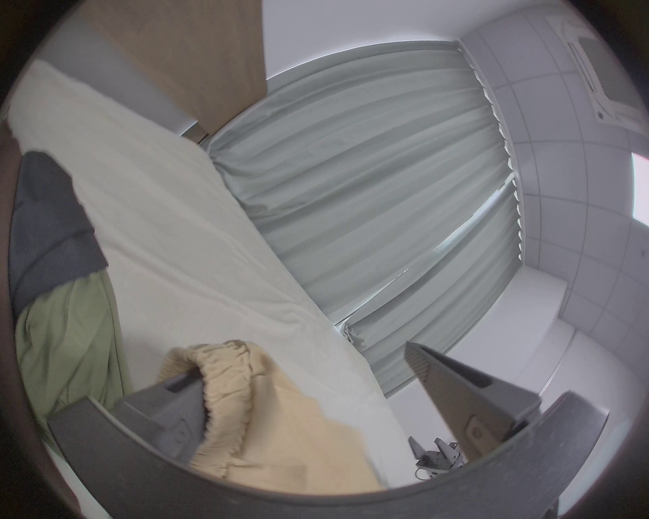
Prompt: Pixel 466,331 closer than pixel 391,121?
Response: No.

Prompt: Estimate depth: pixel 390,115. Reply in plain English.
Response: The distance from the camera to pixel 390,115 comes out to 868 millimetres.

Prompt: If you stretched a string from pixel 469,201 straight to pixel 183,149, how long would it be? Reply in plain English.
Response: distance from pixel 469,201 to pixel 183,149 is roughly 1907 millimetres

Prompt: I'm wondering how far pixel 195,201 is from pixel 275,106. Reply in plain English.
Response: The real-world distance between pixel 275,106 and pixel 195,201 is approximately 765 millimetres.

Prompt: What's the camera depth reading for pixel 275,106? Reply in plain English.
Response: The distance from the camera to pixel 275,106 is 743 millimetres.

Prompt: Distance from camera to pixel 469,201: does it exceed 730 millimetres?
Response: Yes.

